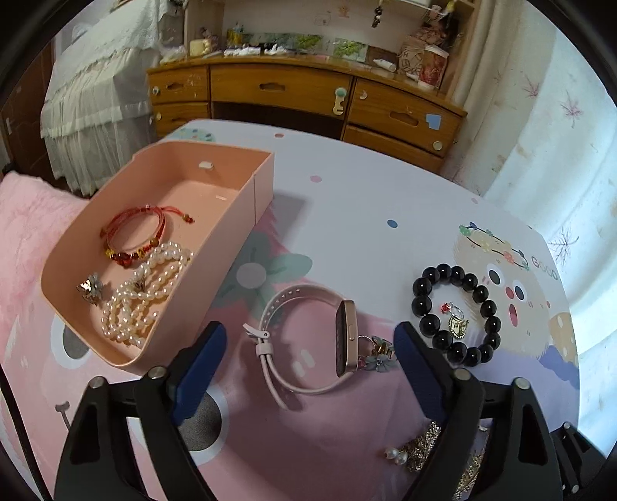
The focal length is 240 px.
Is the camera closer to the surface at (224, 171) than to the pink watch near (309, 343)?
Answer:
no
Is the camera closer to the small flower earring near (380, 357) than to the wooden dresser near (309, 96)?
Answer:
yes
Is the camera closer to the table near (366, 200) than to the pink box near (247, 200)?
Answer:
no
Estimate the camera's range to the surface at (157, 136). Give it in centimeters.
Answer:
82.7 cm
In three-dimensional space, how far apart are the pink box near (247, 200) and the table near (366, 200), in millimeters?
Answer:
125 mm
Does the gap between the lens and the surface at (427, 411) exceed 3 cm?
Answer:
yes
